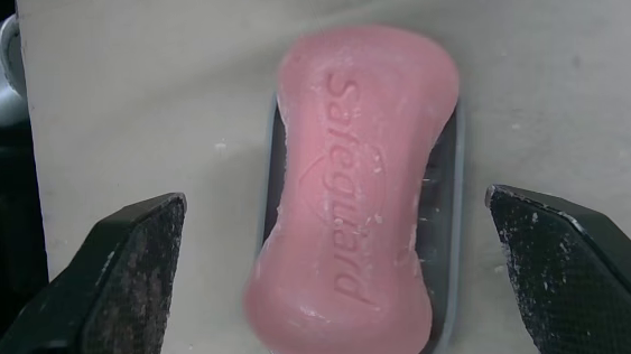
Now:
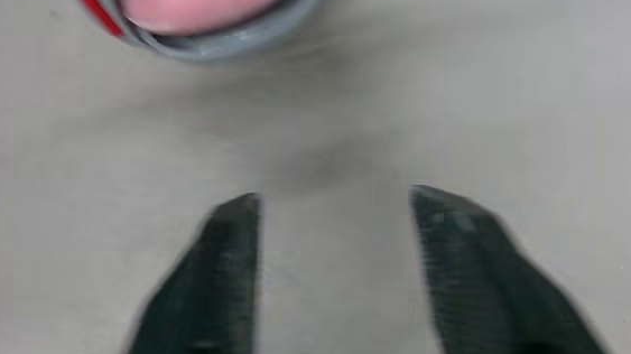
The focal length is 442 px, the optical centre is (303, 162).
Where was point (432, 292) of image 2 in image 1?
on the gripper
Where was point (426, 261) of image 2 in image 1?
on the gripper
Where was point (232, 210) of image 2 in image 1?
on the gripper
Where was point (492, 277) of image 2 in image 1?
on the gripper
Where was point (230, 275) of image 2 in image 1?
on the gripper
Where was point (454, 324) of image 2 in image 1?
on the gripper
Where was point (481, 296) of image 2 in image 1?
on the gripper
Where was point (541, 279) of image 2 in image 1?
on the gripper
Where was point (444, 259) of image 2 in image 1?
on the gripper
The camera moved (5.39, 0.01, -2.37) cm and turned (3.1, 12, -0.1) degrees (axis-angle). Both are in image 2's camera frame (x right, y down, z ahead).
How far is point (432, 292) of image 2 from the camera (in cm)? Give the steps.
Same point in image 1: it moves with the camera, so can't triangulate
Estimated depth ≈ 9.3 cm
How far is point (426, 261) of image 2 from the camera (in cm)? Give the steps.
Same point in image 1: it moves with the camera, so can't triangulate
Estimated depth ≈ 9.6 cm
